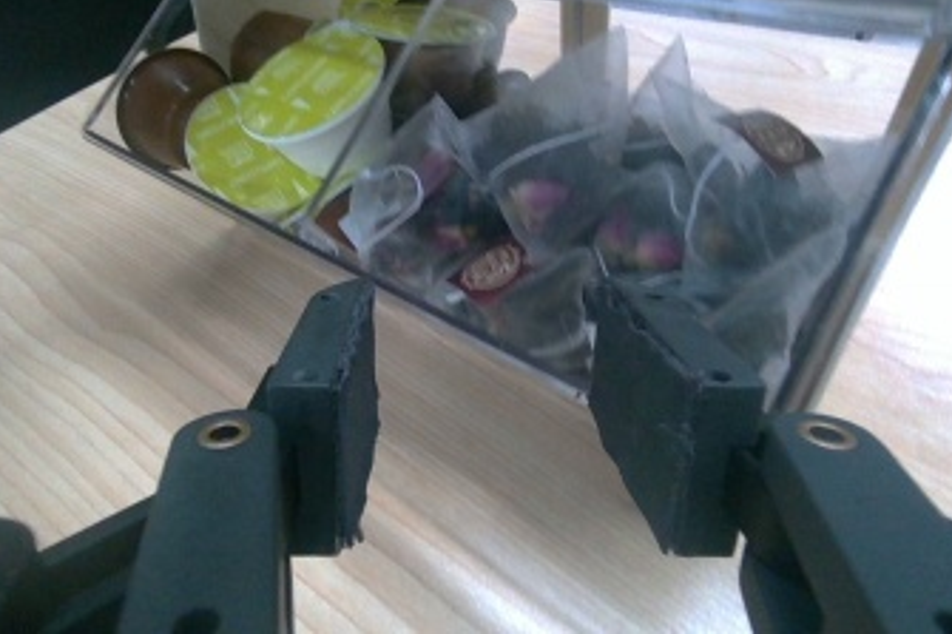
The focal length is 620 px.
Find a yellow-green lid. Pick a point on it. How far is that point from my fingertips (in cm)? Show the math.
Where the fingertips would meet: at (482, 328), depth ≈ 11.2 cm
Yellow-green lid: at (311, 86), depth ≈ 20.2 cm
Forward = object depth - fingertip depth = 20.2 - 11.2 = 9.0 cm
Right of the fingertips ≈ -4.9 cm
Down from the fingertips ≈ -7.4 cm
Straight-line distance = √(forward² + right² + down²) = √(9.0² + (-4.9)² + (-7.4)²) = 12.6 cm
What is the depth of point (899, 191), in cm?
11.7
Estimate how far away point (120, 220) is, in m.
0.34
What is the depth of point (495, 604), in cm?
17.2
